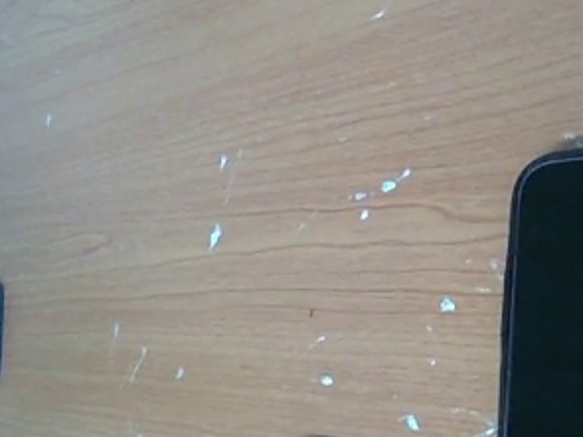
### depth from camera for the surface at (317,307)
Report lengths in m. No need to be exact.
0.34

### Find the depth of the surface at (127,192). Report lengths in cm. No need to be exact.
47

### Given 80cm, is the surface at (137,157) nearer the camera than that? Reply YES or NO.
YES.

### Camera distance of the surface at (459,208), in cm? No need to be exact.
29

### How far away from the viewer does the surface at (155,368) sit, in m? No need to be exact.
0.42

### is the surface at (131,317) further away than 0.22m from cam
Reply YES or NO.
YES.

